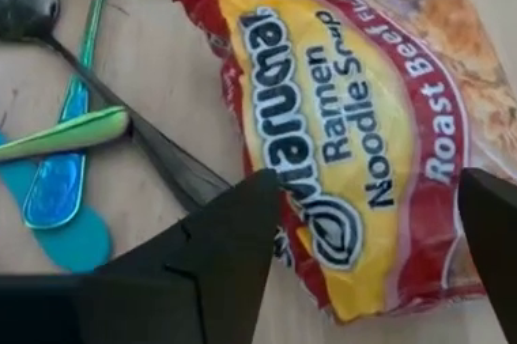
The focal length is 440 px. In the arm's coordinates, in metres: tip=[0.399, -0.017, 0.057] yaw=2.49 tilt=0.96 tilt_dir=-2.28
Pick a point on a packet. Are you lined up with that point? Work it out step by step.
Packet: at (370, 155)
Spot straight below the gripper: (360, 203)
Gap right in the image ≈ 0.002 m
Gap up in the image ≈ 0.013 m
Image right, in the arm's axes = (cos(yaw), sin(yaw)) = (cos(2.49), sin(2.49)) = (-0.795, 0.606)
Image up, in the arm's axes = (-sin(yaw), cos(yaw)) = (-0.606, -0.795)
Move = gap right × image right + gap up × image up = 0.002 × (-0.795, 0.606) + 0.013 × (-0.606, -0.795) = (-0.009, -0.009) m
Target = tip + move = (0.399, -0.017) + (-0.009, -0.009) = (0.390, -0.026) m
Distance to move = √((-0.009)² + (-0.009)²) = 0.013 m
Lined up (within 0.02 m)? 0.013 < 0.02, so yes
